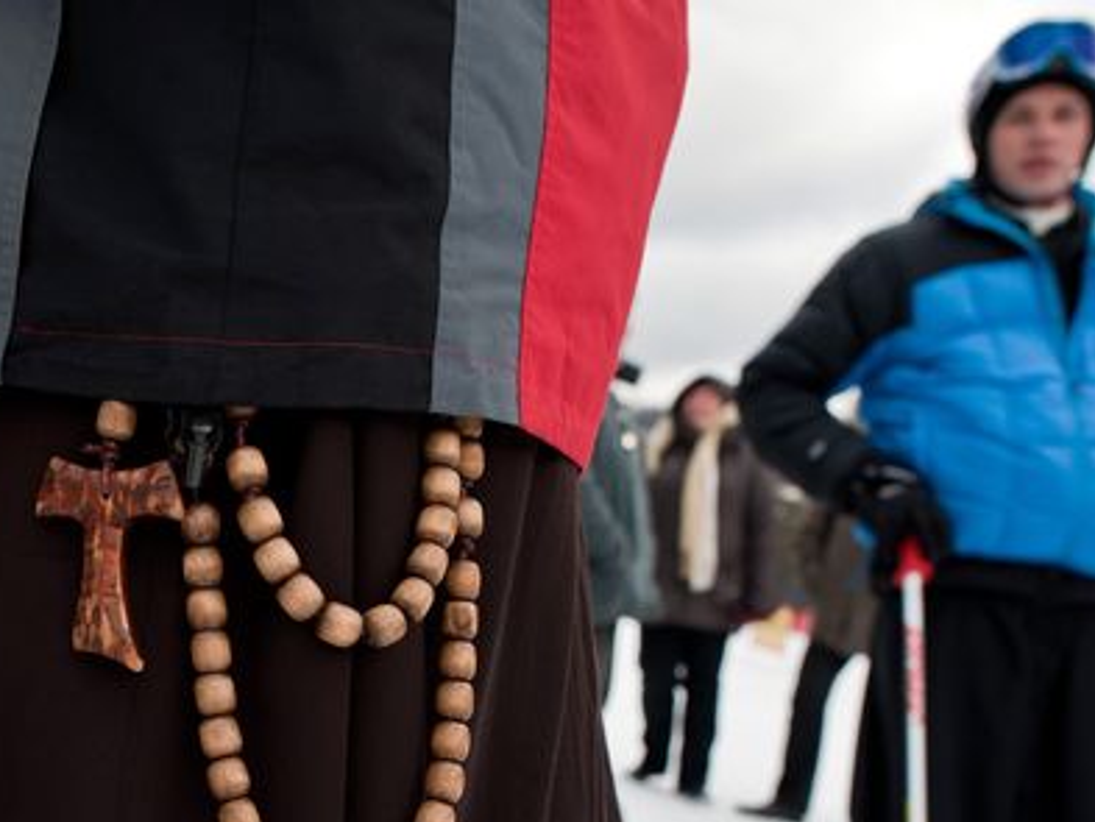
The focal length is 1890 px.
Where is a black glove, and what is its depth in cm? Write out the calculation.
Pixel: (895, 514)
Edge pixels: (859, 466), (932, 561)
Size in the image = sqrt((932 - 859)**2 + (561 - 466)**2) = 120 px
True size ~ 19.1 cm
Depth = focal length * true size / size in the image = 1890 * 19.1 / 120 = 300.8 cm
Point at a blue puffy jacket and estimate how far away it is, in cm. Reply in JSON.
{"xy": [990, 380], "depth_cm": 300.3}
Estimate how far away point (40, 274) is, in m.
1.661
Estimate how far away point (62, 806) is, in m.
1.681
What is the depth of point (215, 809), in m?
1.684
